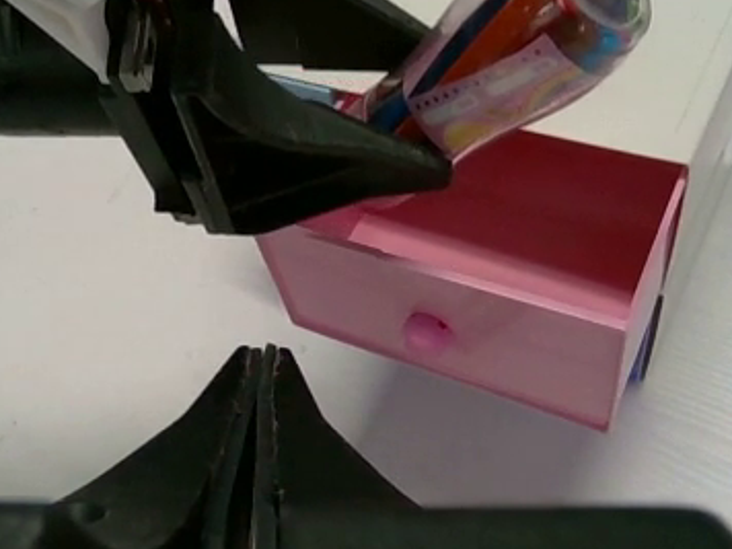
Question: Which lies at the greater depth: pixel (155, 338) or pixel (422, 223)? Reply in plain English.
Answer: In terms of distance to the camera, between pixel (155, 338) and pixel (422, 223) the larger belongs to pixel (155, 338).

Question: From the camera, how far is pixel (161, 1)? Roughly is fine. Reply in plain English.
Answer: The camera sees pixel (161, 1) at a depth of 0.20 m.

Question: How far does pixel (648, 393) lie from the point of view of this shot? Roughly is fine. Reply in plain English.
Answer: From where the picture was taken, pixel (648, 393) is about 0.42 m away.

